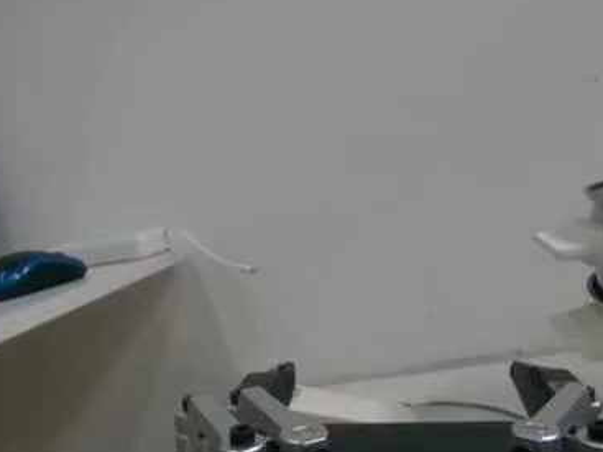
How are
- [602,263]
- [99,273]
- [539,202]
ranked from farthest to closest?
[539,202]
[99,273]
[602,263]

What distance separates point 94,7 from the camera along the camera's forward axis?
697mm

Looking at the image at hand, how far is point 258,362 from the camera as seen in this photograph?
71.9 centimetres

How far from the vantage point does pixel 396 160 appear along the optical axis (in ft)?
2.12

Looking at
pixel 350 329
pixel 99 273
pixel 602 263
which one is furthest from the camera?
pixel 350 329

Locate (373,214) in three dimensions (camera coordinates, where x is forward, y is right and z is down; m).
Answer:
(0.662, 0.091, -0.014)

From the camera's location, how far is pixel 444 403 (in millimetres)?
572

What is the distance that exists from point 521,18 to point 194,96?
1.307 feet

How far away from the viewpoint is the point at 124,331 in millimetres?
748

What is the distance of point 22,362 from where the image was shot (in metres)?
0.78

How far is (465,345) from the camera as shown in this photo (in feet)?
2.17

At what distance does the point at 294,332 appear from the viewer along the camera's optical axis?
70.3 cm

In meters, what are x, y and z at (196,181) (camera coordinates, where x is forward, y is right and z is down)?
(0.700, -0.128, -0.054)

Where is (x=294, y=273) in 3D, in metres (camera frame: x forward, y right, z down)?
(0.692, -0.006, 0.061)

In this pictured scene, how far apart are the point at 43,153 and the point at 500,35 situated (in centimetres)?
58.1

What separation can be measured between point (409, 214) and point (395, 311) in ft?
0.41

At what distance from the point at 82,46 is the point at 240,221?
0.28 metres

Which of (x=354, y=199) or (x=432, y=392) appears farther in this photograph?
(x=354, y=199)

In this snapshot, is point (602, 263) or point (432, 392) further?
point (432, 392)

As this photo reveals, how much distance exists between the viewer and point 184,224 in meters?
0.71

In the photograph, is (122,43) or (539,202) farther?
(122,43)

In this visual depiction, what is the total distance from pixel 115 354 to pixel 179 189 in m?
0.24

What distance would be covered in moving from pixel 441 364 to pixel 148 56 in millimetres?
525
